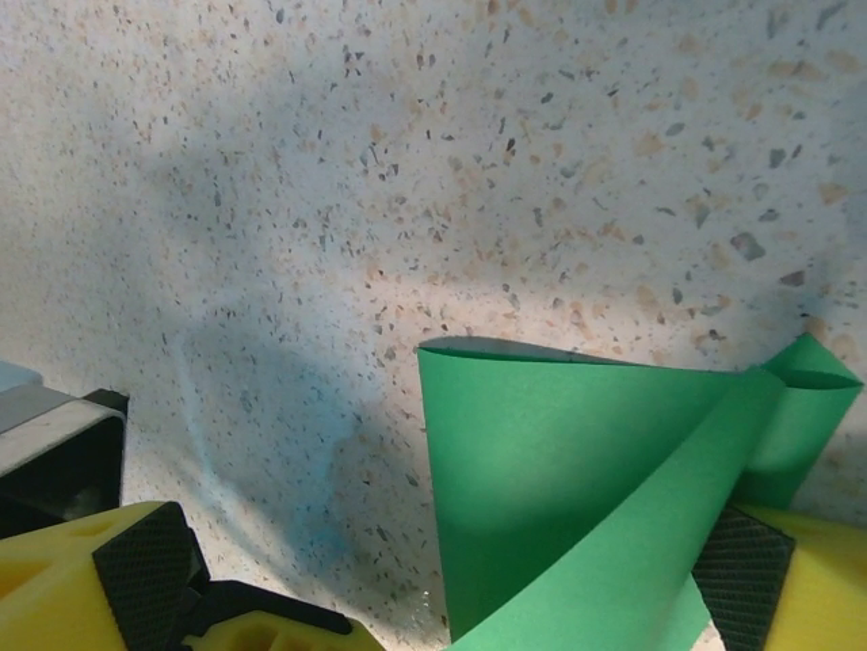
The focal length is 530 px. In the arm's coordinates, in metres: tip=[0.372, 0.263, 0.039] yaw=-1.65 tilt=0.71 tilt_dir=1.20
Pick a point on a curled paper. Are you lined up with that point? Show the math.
Curled paper: at (569, 475)
Going straight down, the gripper lands at: (522, 468)
Gap right in the image ≈ 0.011 m
Gap up in the image ≈ 0.003 m
Image right, in the arm's axes = (cos(yaw), sin(yaw)) = (cos(-1.65), sin(-1.65)) = (-0.079, -0.997)
Image up, in the arm's axes = (-sin(yaw), cos(yaw)) = (0.997, -0.079)
Move = gap right · image right + gap up · image up = 0.011 · (-0.079, -0.997) + 0.003 · (0.997, -0.079) = (0.002, -0.011) m
Goal = tip + move = (0.372, 0.263) + (0.002, -0.011) = (0.374, 0.252) m
Distance to move = √(0.002² + (-0.011)²) = 0.011 m
Lined up (within 0.02 m)? 0.011 < 0.02, so yes
